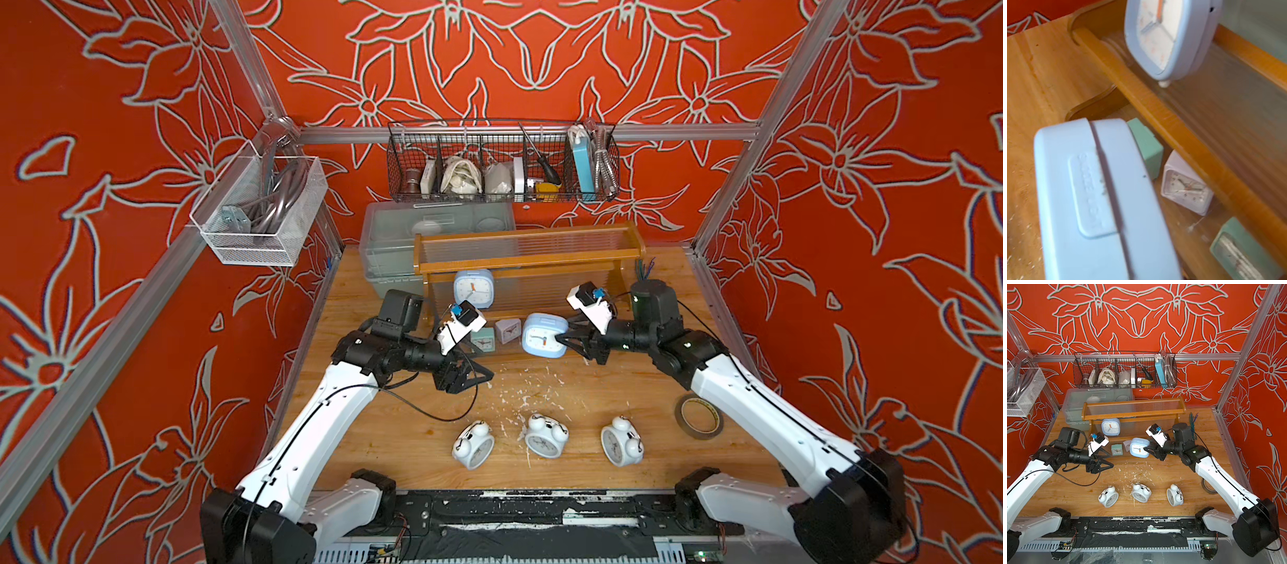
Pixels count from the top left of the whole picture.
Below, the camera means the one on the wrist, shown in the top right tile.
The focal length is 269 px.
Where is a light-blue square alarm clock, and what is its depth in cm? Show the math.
Pixel: (1107, 242)
Endpoints: (1043, 259), (1169, 233)
Apparent span = sqrt((1169 - 1043)^2 + (259 - 233)^2) = 129 px
Physical span ≈ 3.7 cm
Distance = focal length * physical span / apparent span = 269 * 3.7 / 129 = 7.7 cm
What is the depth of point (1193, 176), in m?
0.296
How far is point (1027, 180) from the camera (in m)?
0.403
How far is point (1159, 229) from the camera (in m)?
0.083
